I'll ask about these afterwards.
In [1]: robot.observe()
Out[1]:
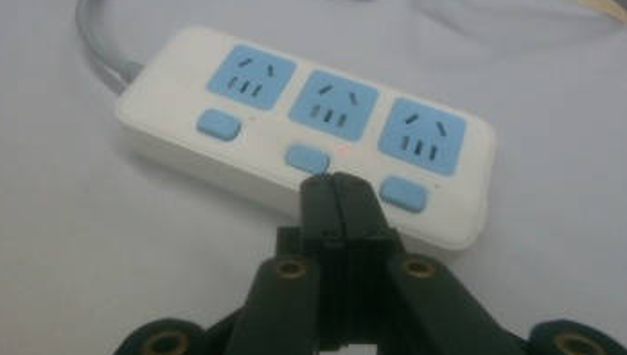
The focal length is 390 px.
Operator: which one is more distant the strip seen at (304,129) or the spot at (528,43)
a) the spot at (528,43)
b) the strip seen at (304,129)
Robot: a
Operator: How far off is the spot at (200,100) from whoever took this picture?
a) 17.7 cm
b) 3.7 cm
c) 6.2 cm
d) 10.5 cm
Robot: a
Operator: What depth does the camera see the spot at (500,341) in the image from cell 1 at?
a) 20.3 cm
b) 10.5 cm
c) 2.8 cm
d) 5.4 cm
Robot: d
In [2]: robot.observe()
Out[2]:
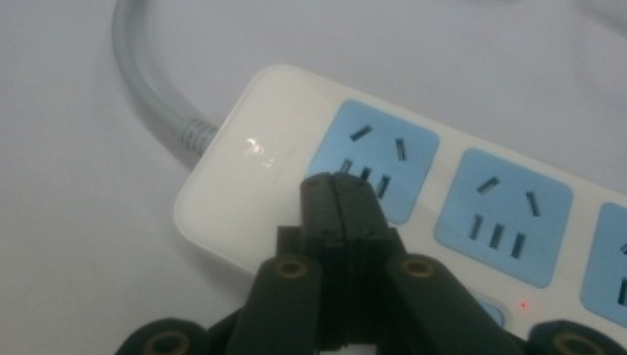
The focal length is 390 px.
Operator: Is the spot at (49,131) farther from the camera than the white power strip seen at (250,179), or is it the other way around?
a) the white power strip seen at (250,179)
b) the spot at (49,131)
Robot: b
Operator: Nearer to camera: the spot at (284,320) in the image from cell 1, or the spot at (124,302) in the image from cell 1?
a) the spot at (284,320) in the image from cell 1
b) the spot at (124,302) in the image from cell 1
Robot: a
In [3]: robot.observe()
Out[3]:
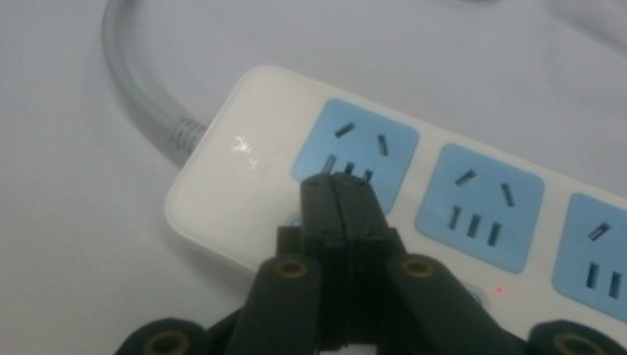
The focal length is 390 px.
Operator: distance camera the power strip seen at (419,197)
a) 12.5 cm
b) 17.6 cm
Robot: a
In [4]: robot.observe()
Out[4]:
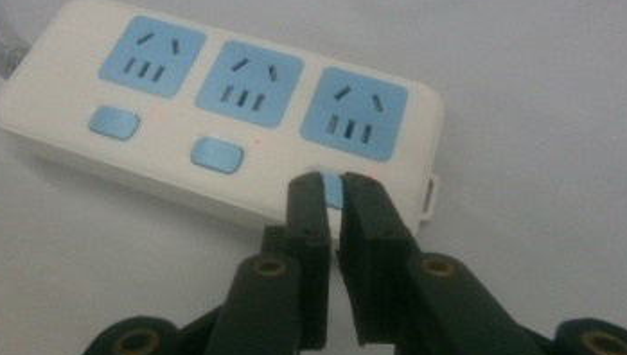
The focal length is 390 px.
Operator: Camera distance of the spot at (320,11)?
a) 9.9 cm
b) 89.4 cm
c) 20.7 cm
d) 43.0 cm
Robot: c
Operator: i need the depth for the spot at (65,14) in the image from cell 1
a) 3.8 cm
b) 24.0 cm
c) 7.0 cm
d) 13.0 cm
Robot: b
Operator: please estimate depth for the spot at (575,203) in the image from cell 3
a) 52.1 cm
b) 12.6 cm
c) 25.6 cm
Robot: b
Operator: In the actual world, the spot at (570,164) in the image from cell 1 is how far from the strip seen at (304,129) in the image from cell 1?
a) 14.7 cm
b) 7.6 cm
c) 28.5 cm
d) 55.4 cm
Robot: a
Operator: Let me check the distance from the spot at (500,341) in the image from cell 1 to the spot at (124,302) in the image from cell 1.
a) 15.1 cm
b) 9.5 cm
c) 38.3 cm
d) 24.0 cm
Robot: a
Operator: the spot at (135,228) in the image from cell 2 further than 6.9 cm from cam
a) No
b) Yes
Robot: b
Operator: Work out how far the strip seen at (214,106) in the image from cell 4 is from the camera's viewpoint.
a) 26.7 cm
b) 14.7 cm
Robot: b
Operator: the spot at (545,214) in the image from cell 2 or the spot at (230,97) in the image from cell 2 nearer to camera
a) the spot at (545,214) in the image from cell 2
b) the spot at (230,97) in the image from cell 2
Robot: a
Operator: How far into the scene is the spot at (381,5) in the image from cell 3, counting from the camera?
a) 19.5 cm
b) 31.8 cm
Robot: a
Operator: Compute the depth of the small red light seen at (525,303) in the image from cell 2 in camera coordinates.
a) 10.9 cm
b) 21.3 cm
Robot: a
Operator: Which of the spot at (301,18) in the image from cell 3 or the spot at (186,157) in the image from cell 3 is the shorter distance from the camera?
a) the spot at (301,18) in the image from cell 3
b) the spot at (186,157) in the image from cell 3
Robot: b
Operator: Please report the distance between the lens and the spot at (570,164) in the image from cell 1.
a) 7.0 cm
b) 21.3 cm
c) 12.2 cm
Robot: b
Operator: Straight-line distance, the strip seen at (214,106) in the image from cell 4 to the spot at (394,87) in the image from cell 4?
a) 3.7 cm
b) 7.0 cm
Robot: b
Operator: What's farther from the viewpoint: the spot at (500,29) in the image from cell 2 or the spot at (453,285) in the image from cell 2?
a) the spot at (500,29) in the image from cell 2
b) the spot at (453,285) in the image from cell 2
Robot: a
